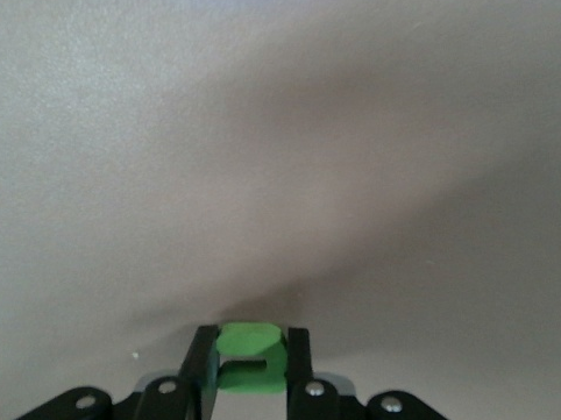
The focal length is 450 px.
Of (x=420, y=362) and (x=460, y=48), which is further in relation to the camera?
(x=420, y=362)

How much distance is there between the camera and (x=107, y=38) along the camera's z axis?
143 mm

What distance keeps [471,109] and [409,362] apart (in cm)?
9.7

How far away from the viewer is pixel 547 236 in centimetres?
15.8

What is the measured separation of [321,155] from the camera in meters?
0.15

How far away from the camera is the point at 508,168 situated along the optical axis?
0.496ft

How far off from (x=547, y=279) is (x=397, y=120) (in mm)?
82

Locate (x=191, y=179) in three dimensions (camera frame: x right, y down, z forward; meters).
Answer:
(-0.031, -0.011, 0.156)

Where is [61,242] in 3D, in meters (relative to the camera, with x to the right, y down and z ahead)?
(-0.080, 0.012, 0.165)

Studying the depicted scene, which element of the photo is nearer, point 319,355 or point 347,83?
point 347,83

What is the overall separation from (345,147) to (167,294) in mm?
85

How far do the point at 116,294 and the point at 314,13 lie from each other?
122 millimetres

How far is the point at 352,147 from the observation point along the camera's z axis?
151mm

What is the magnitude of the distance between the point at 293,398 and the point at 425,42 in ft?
0.37

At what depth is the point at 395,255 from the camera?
0.531 feet

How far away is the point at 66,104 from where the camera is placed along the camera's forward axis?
15.0 cm

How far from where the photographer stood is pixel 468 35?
13.9cm

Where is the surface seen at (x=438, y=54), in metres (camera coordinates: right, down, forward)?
(0.050, -0.050, 0.141)

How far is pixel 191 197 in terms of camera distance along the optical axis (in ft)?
0.52

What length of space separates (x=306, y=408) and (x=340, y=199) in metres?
0.07
